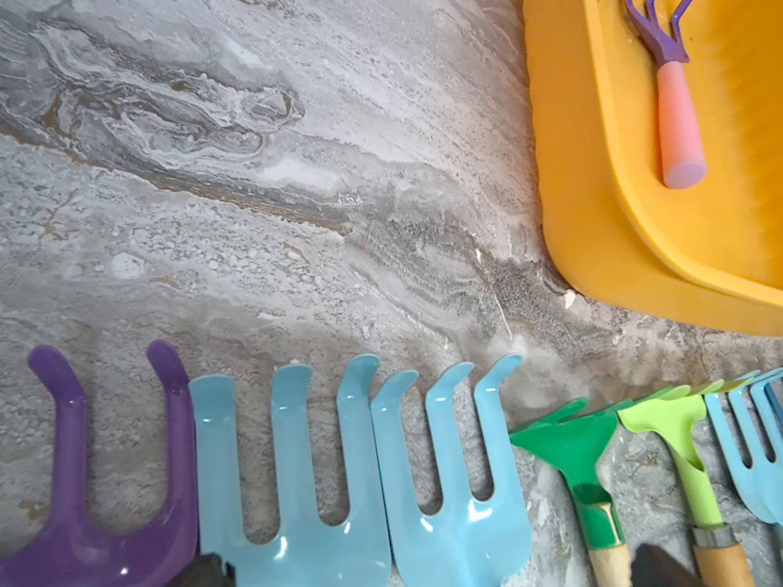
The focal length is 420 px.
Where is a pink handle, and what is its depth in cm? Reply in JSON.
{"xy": [682, 146], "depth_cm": 28.5}
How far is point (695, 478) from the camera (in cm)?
22.6
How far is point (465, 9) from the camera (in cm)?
27.3
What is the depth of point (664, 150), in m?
0.295
